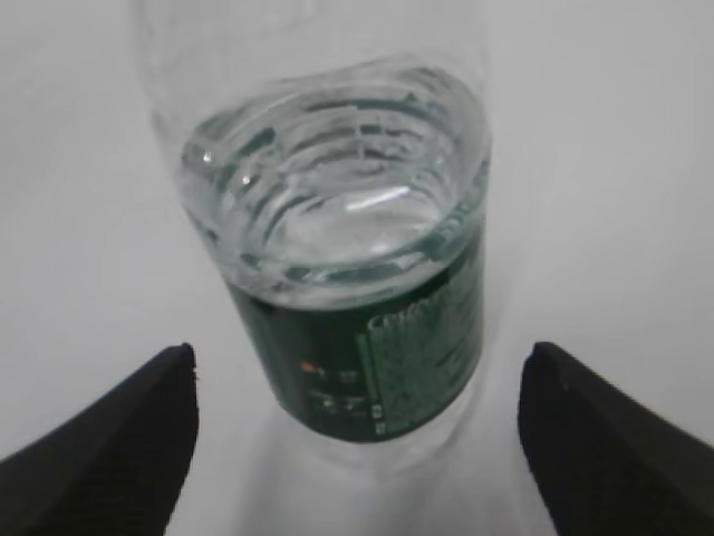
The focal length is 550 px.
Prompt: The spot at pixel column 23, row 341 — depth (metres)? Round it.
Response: approximately 0.21 m

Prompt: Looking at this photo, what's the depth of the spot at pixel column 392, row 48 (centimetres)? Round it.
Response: approximately 31 cm

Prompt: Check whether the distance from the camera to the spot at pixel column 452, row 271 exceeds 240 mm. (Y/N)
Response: N

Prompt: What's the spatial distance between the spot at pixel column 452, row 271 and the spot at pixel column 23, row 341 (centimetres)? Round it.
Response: approximately 18 cm

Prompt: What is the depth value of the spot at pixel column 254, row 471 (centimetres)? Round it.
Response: approximately 16 cm

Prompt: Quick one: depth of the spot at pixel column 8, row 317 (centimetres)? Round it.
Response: approximately 22 cm

